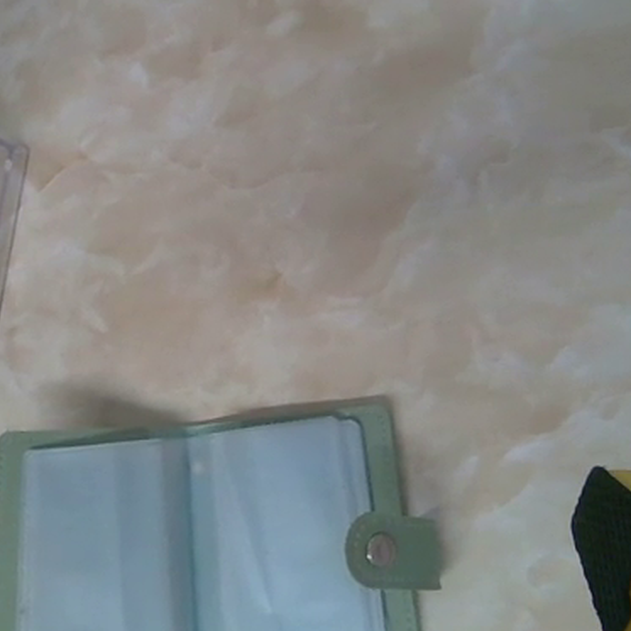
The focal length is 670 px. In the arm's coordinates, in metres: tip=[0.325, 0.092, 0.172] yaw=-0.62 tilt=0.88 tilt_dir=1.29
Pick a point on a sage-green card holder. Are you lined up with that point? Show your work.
Sage-green card holder: at (200, 535)
Where the gripper would land if lowered straight down: (426, 504)
Offset right in the image ≈ -0.084 m
Offset up in the image ≈ -0.011 m
Image right, in the arm's axes = (cos(yaw), sin(yaw)) = (cos(-0.62), sin(-0.62)) = (0.814, -0.581)
Image up, in the arm's axes = (-sin(yaw), cos(yaw)) = (0.581, 0.814)
Move = offset right × image right + offset up × image up = -0.084 × (0.814, -0.581) + (-0.011) × (0.581, 0.814) = (-0.075, 0.040) m
Goal = tip + move = (0.325, 0.092) + (-0.075, 0.040) = (0.250, 0.132) m
Length of the move = √((-0.075)² + 0.040²) = 0.085 m
Lined up (within 0.02 m)? 0.085 ≥ 0.02, so no
